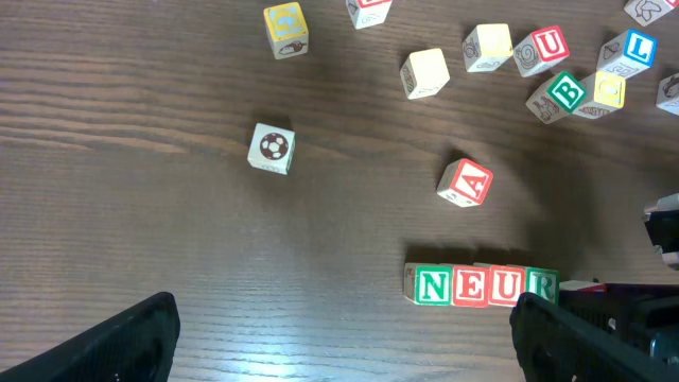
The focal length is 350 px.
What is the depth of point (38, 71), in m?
0.280
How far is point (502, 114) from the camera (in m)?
0.325
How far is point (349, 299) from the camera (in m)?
0.286
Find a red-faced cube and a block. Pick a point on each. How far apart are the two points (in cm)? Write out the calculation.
Red-faced cube: at (463, 189), depth ~ 27.8 cm
Block: at (283, 16), depth ~ 27.7 cm
Difference in the image plane ~ 20.1 cm
Depth difference = 27.8 - 27.7 = 0.1 cm
Straight-line distance = sqrt(difference in the image plane**2 + depth difference**2) = sqrt(20.1**2 + 0.1**2) = 20.1 cm
